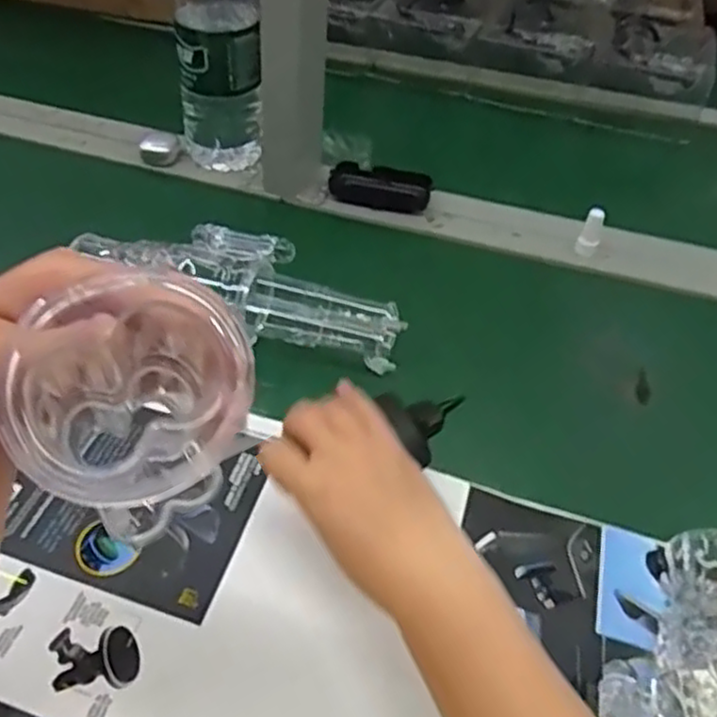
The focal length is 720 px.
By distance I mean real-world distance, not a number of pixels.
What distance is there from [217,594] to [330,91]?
31.79 inches

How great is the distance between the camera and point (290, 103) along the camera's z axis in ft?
2.41

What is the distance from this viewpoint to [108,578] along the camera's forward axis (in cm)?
46.1

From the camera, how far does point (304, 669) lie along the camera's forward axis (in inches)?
16.81

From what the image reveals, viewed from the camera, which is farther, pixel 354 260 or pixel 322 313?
pixel 354 260

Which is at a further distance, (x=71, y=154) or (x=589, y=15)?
(x=589, y=15)

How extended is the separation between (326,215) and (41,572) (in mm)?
459

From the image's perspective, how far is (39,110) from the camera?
0.89 metres

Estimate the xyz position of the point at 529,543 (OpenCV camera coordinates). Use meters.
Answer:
(0.115, 0.125, 0.504)

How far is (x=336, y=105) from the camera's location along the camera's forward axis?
3.494ft

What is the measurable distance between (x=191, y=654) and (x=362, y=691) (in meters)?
0.10

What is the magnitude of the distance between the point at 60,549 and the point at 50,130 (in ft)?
1.97

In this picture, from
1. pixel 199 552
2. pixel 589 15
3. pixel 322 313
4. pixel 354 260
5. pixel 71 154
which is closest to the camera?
pixel 199 552

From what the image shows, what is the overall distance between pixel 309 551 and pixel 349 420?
0.10 meters

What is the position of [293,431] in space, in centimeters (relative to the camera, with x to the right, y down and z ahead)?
(-3.8, 4.3, 42.2)

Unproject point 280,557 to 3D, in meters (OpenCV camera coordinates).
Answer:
(-0.051, 0.128, 0.471)

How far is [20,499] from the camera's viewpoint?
0.50 m

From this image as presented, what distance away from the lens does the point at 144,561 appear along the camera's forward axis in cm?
47.3

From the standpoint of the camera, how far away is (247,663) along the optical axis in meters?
0.43

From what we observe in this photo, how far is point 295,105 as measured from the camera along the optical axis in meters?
0.73

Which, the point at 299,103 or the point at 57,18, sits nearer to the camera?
the point at 299,103

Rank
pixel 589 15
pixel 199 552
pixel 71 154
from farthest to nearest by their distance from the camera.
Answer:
pixel 589 15
pixel 71 154
pixel 199 552

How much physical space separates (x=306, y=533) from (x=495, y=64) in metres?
0.79
